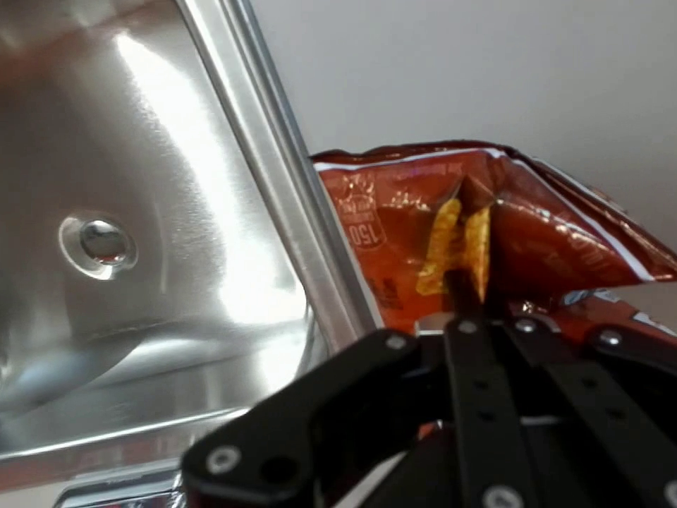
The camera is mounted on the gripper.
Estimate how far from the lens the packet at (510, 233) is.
14.4 cm
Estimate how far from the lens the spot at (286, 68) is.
26.5 cm
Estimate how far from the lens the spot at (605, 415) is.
8.5 cm
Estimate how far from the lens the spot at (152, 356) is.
44.8 cm
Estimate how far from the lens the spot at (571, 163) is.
26.5 cm
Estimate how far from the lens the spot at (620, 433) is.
8.0 cm
